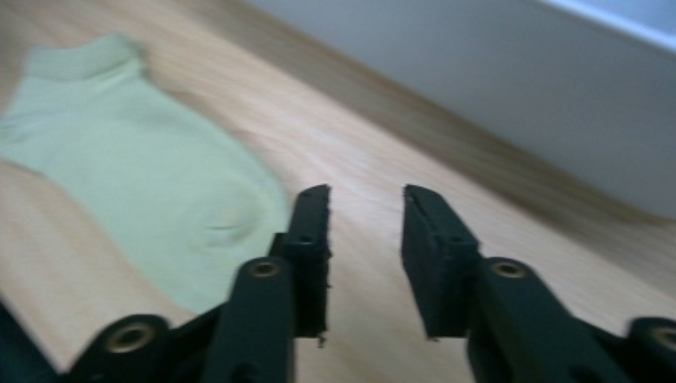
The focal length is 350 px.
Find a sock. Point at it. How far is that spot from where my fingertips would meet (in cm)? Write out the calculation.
Where the fingertips would meet: at (364, 211), depth ≈ 11.2 cm
Sock: at (187, 201), depth ≈ 17.1 cm
Forward = object depth − fingertip depth = 17.1 − 11.2 = 5.9 cm
Right of the fingertips ≈ -8.3 cm
Down from the fingertips ≈ -0.1 cm
Straight-line distance = √(forward² + right² + down²) = √(5.9² + (-8.3)² + (-0.1)²) = 10.2 cm
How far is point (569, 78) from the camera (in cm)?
9.8
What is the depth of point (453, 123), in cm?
16.1
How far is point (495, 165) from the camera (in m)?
0.151
